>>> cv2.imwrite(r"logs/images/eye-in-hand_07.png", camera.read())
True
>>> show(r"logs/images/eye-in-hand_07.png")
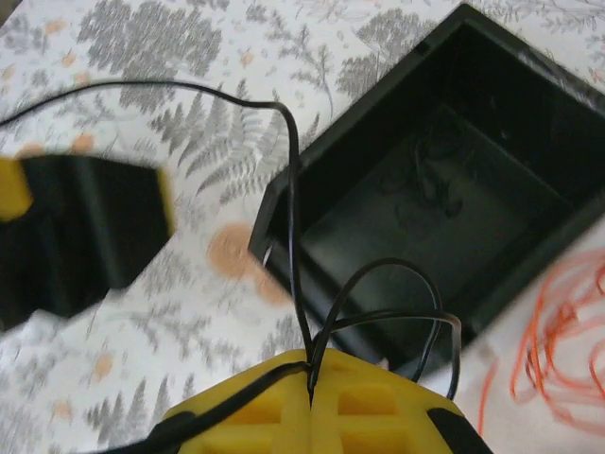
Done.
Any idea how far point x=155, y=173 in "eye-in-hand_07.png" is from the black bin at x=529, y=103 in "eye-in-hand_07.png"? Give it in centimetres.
19.2 cm

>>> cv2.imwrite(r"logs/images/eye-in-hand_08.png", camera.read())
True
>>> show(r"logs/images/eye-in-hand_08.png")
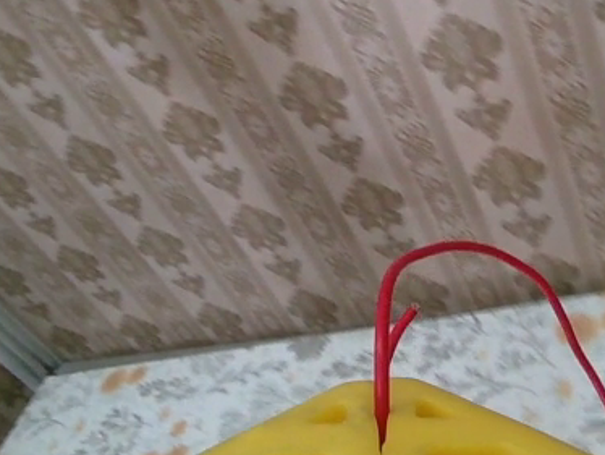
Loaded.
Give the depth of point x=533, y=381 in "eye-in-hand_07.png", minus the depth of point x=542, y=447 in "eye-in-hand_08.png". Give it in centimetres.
14.3 cm

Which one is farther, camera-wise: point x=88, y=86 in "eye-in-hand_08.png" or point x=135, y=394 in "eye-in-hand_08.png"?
Point x=135, y=394 in "eye-in-hand_08.png"

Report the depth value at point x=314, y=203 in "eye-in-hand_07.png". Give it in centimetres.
23.0 cm

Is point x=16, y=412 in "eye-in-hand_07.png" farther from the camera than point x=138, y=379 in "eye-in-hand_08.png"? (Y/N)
N

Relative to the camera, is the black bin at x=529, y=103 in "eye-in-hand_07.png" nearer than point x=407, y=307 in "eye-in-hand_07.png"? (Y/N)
Y

